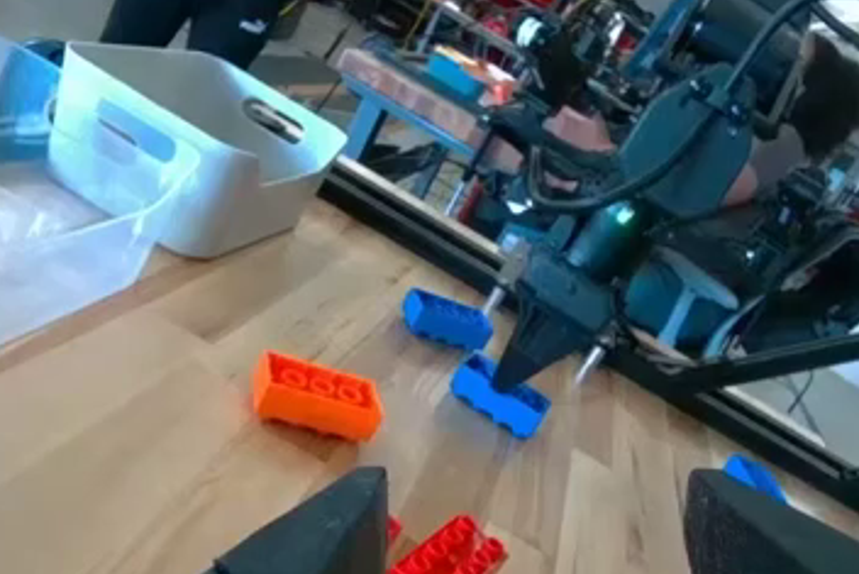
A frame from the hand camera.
With x set to the orange block at (318, 399)'s center column, would img[:, x:] contain the blue block at (518, 409)'s center?
yes
If the orange block at (318, 399) were exchanged with the blue block at (518, 409), would the orange block at (318, 399) have to travel leftward in the camera's view?
no
